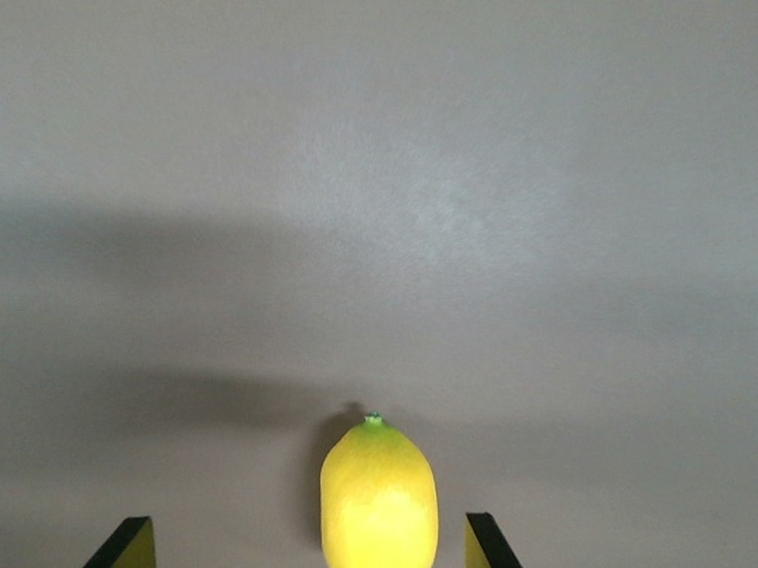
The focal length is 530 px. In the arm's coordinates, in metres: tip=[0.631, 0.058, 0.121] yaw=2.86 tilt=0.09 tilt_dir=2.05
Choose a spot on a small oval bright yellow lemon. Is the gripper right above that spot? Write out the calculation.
Small oval bright yellow lemon: pixel (376, 508)
Going straight down, the gripper lands at: (308, 398)
Error right in the image ≈ 0.029 m
Error up in the image ≈ -0.033 m
Image right, in the arm's axes = (cos(yaw), sin(yaw)) = (cos(2.86), sin(2.86)) = (-0.961, 0.278)
Image up, in the arm's axes = (-sin(yaw), cos(yaw)) = (-0.278, -0.961)
Move = error right · image right + error up · image up = 0.029 · (-0.961, 0.278) + (-0.033) · (-0.278, -0.961) = (-0.019, 0.040) m
Goal = tip + move = (0.631, 0.058) + (-0.019, 0.040) = (0.612, 0.098) m
Distance to move = √((-0.019)² + 0.040²) = 0.044 m
Lined up (within 0.02 m)? 0.044 ≥ 0.02, so no
